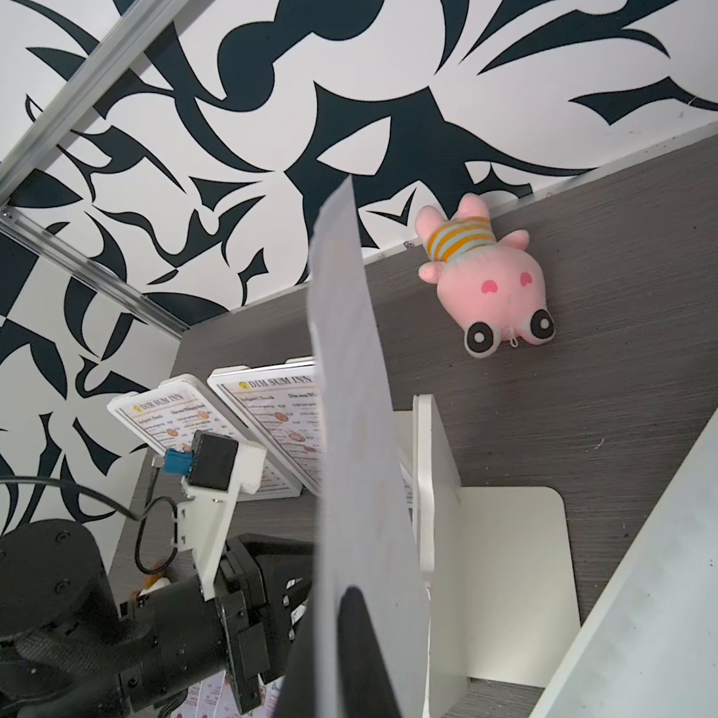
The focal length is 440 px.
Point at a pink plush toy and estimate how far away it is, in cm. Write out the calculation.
Position in the image: (486, 276)
Endpoints: (437, 289), (534, 259)
Span in the image = √((534 − 437)² + (289 − 259)²) = 102 px
True span ≈ 10.4 cm
Depth = focal length × true span ÷ span in the image = 440 × 10.4 ÷ 102 = 44.9 cm
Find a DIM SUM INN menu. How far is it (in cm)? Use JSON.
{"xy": [175, 410], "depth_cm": 50.9}
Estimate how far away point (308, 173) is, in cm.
63.8
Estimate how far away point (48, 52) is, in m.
0.533
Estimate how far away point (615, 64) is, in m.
0.470
